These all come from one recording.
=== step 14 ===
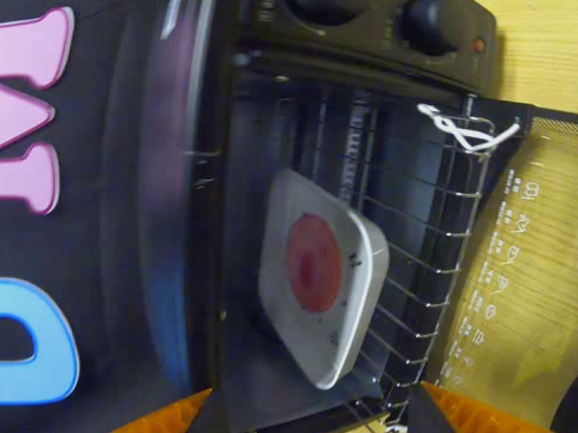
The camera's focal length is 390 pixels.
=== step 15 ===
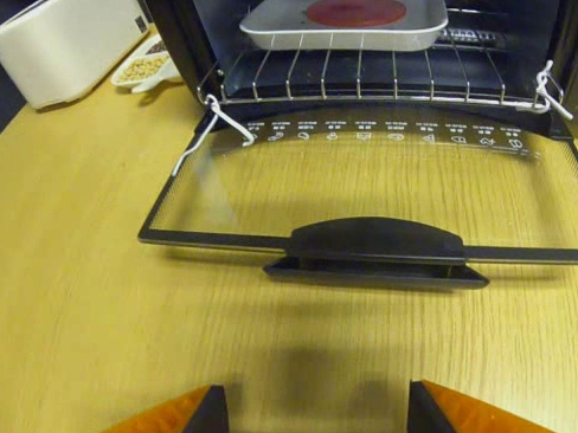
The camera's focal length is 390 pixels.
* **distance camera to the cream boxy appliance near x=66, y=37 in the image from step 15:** 36.7 centimeters
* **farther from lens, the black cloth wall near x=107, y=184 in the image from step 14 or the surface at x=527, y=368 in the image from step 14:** the black cloth wall near x=107, y=184 in the image from step 14
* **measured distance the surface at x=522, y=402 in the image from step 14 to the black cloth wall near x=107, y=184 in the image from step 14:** 63.8 centimeters
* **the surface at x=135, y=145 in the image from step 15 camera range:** 34.6 centimeters
